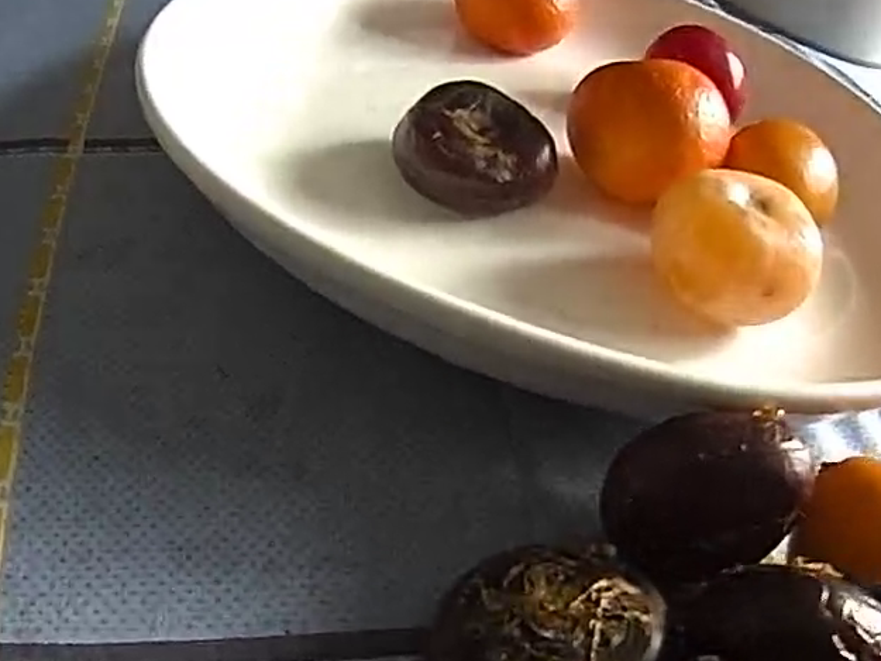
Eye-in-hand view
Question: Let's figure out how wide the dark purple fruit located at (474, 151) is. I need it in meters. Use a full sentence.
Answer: The width of the dark purple fruit located at (474, 151) is 0.04 meters.

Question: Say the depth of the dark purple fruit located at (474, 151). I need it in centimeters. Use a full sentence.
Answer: The depth of the dark purple fruit located at (474, 151) is 21 centimeters.

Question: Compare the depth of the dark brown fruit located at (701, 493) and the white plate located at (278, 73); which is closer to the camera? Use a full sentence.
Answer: Looking at the dark brown fruit located at (701, 493) and the white plate located at (278, 73), the camera sits closer to the dark brown fruit.

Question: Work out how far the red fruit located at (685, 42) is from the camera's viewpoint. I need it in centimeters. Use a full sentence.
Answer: The range from the camera to the red fruit located at (685, 42) is 25 centimeters.

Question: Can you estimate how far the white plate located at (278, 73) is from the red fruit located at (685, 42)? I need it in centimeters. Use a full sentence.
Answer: As the crow flies, the red fruit located at (685, 42) to the white plate located at (278, 73) is 14 centimeters.

